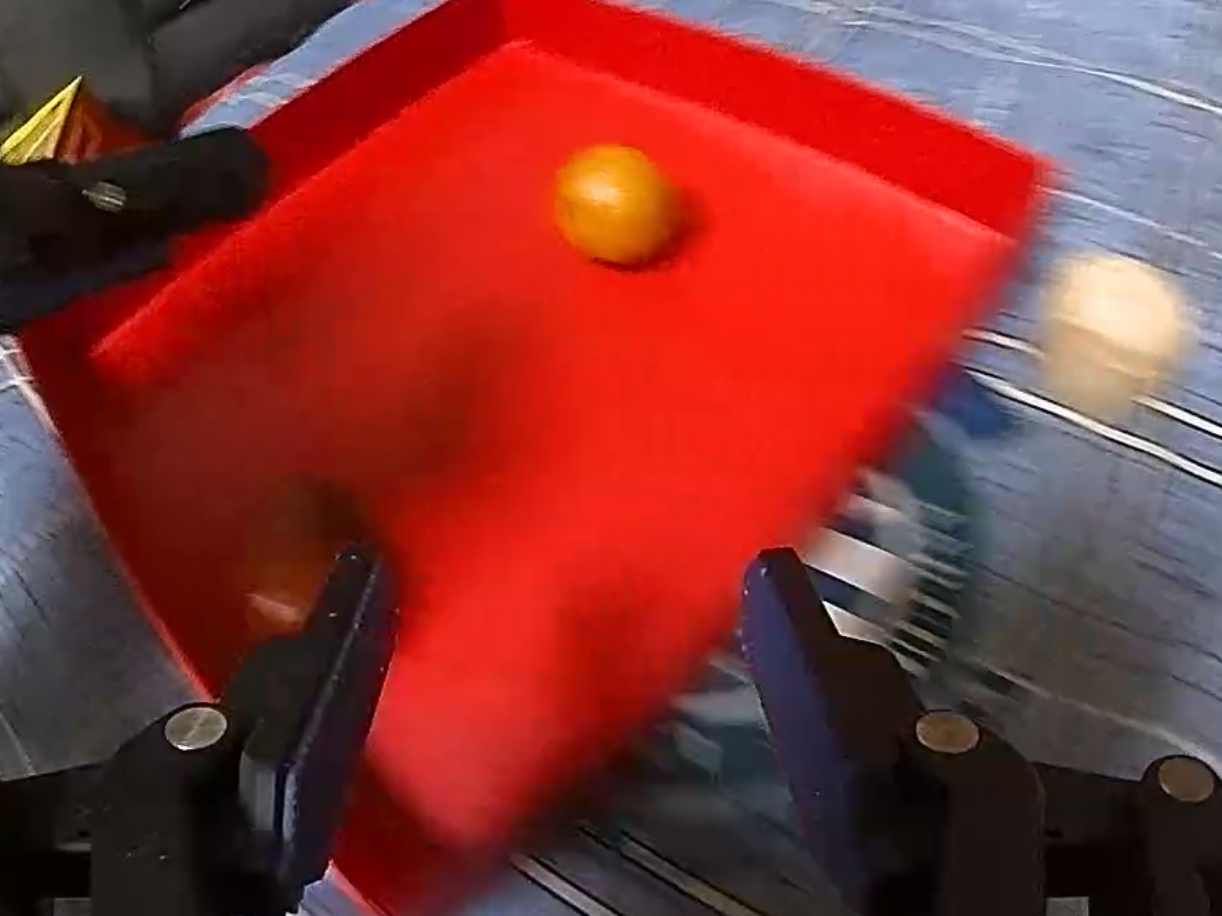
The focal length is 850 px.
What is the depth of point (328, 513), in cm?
19.1
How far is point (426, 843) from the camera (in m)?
0.15
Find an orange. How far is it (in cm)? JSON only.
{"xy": [618, 206], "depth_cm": 23.0}
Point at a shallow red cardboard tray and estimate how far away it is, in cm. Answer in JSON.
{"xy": [573, 449], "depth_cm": 21.0}
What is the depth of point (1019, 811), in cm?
6.0
